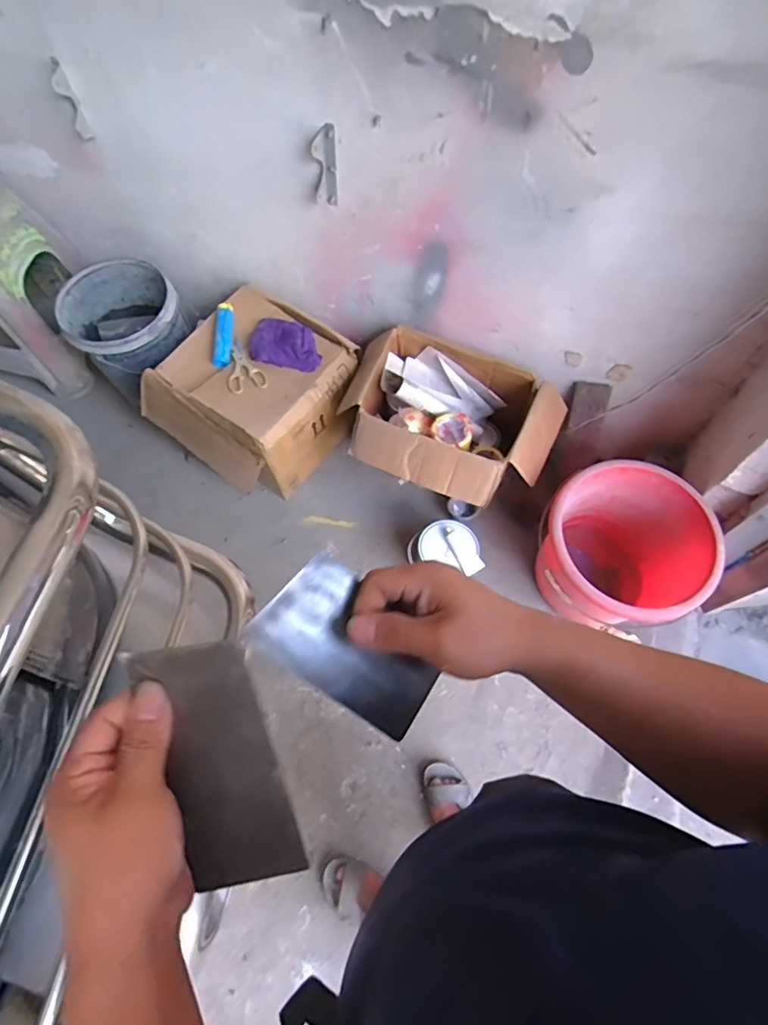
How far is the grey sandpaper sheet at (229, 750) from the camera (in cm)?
28.5
